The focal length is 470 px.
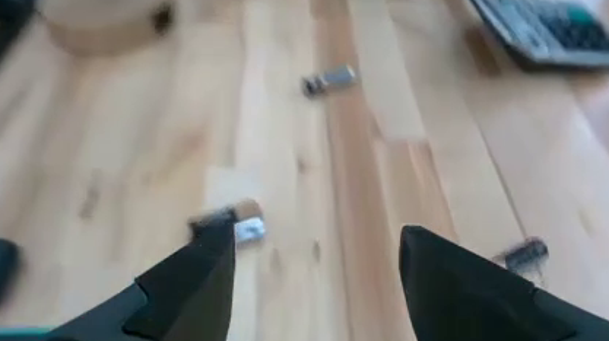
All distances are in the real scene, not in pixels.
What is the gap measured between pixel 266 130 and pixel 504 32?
0.765 ft

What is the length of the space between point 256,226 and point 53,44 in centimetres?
33.1

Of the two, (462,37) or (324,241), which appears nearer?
(324,241)

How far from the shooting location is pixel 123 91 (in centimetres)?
42.6

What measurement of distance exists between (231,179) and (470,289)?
289 mm

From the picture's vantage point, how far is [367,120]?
1.317 ft

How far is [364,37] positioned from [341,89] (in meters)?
0.096

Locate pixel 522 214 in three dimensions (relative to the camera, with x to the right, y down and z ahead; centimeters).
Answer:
(14.9, 3.1, 33.5)

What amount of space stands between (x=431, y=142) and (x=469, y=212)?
7.3 cm

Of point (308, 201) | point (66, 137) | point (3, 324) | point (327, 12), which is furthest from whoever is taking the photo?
point (327, 12)

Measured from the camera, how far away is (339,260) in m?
0.307

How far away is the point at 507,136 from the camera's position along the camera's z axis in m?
0.391

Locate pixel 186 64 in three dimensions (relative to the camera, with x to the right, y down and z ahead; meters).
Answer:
(-0.116, -0.103, 0.455)

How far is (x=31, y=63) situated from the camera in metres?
0.453

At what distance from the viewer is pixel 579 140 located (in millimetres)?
389

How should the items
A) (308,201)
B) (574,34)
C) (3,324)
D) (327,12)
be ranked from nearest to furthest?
(3,324)
(308,201)
(574,34)
(327,12)

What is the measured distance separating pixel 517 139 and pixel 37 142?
39.2 cm

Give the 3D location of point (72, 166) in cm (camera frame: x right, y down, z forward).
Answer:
(-18.2, -0.3, 35.9)

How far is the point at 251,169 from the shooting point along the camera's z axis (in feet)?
1.182

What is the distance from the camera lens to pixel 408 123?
401 mm

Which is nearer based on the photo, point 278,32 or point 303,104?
point 303,104

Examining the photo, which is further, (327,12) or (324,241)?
(327,12)

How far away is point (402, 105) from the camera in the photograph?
416mm
